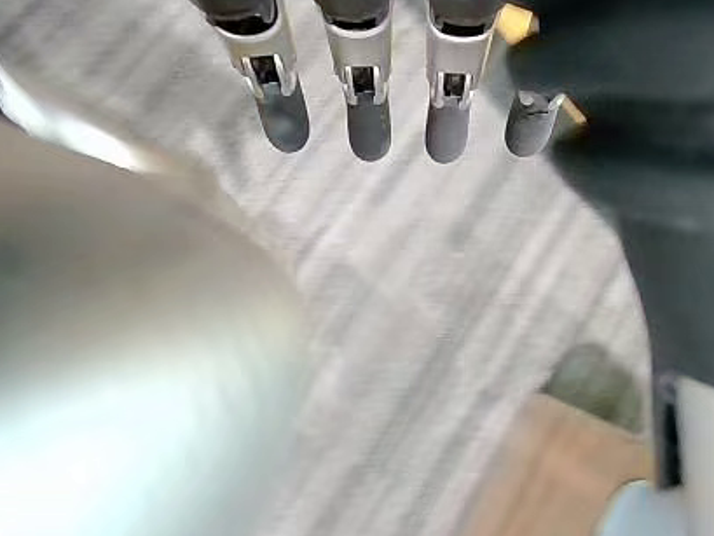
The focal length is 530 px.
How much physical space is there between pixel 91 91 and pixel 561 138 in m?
0.54

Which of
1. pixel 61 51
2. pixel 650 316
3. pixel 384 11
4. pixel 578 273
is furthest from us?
pixel 578 273

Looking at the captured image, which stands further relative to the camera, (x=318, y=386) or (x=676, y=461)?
(x=318, y=386)

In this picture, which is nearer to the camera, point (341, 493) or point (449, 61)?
point (449, 61)

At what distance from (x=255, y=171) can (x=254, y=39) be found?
0.44 meters

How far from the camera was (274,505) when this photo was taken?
1.969ft

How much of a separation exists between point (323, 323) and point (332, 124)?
8.59 inches

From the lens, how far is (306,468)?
607 millimetres

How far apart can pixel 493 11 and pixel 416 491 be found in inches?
25.08

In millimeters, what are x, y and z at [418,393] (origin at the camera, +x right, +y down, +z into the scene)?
(76, 153, 644)

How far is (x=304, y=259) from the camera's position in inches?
22.86

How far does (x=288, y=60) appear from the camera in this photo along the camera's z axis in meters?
0.14

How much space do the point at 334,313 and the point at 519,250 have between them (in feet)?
0.85

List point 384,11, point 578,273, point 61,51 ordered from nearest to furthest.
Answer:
1. point 384,11
2. point 61,51
3. point 578,273

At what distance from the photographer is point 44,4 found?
48.8 centimetres

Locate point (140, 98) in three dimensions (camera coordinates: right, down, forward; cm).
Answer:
(-20.1, -16.0, 51.8)

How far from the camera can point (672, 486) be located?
0.07m

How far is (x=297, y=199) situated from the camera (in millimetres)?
571

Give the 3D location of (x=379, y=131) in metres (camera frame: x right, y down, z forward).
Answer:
(0.008, -0.046, 0.176)

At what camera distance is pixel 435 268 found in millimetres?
632

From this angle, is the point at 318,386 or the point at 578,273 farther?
the point at 578,273

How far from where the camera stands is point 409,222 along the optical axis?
61.5 centimetres

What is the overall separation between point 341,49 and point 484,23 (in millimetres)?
41
